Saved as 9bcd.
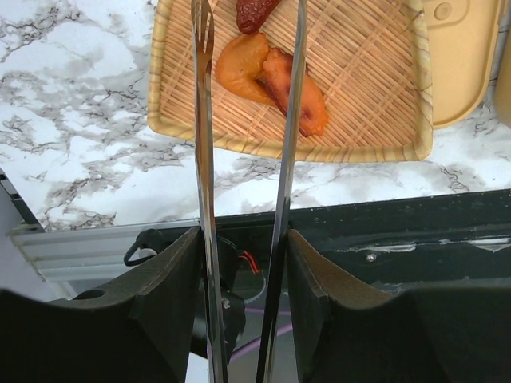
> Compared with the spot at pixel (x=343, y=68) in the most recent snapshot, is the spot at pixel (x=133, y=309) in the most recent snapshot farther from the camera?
no
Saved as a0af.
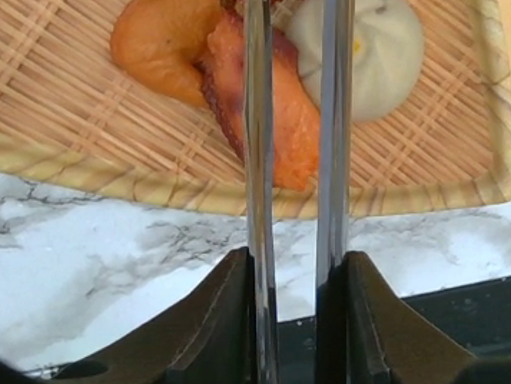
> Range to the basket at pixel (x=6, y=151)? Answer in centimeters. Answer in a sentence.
I'd say 23.0 cm.
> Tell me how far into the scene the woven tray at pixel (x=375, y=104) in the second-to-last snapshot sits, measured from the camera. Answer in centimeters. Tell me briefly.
Estimated at 24.7 cm.
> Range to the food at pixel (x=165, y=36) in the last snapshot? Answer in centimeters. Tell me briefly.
22.6 cm from the camera.
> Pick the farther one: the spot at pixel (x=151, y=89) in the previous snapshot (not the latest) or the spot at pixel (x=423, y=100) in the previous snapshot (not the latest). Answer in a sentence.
That would be the spot at pixel (x=151, y=89) in the previous snapshot (not the latest).
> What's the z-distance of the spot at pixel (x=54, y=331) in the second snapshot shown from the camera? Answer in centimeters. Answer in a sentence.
The depth is 30.4 cm.
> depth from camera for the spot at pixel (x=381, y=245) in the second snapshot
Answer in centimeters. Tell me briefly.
30.3 cm from the camera.
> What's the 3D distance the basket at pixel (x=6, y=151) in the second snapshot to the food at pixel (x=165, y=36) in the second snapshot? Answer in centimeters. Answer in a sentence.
It comes to 7.6 cm.
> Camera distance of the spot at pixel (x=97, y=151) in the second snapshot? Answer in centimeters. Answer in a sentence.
It's roughly 24.5 cm from the lens.
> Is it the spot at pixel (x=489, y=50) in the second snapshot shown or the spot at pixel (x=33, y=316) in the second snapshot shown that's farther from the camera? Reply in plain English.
The spot at pixel (x=33, y=316) in the second snapshot shown, by depth.
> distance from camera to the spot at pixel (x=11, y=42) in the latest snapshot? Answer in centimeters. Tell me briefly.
Around 22.9 cm.
